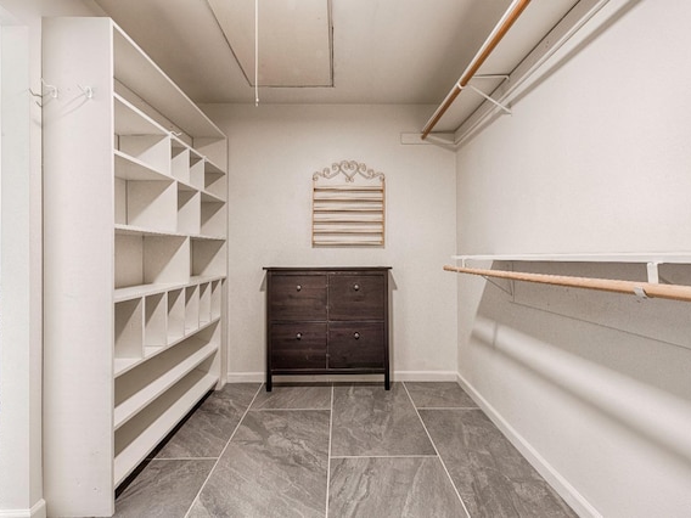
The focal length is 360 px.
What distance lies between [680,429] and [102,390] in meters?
2.13

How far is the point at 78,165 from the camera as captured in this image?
1.59 m

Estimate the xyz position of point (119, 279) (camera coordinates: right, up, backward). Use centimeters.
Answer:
(-140, -12, -225)

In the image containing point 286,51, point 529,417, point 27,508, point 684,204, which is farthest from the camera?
point 286,51

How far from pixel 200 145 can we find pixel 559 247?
292 cm

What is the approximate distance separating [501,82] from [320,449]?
2510 mm

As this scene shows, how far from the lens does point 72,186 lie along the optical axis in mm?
1587

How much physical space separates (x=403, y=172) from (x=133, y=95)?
2154mm

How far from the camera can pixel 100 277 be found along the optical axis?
1582 mm

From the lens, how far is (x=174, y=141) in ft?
7.92

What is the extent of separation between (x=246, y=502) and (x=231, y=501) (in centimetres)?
7

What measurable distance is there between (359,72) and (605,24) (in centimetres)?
168

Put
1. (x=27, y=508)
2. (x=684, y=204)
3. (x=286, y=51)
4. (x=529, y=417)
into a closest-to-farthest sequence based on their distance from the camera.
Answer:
(x=684, y=204), (x=27, y=508), (x=529, y=417), (x=286, y=51)

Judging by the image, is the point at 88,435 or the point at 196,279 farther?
the point at 196,279

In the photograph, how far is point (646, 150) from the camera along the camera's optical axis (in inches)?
48.4

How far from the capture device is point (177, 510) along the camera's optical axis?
5.32 feet

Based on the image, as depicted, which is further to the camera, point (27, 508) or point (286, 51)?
point (286, 51)

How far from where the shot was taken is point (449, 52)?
8.10 feet

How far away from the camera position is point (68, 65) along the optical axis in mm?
1583

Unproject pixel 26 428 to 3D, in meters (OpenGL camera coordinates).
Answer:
(-1.32, -0.70, -1.50)

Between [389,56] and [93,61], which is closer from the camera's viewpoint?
[93,61]

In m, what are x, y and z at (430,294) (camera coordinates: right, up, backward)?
(0.78, -0.33, -3.35)

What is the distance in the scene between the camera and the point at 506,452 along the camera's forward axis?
206cm
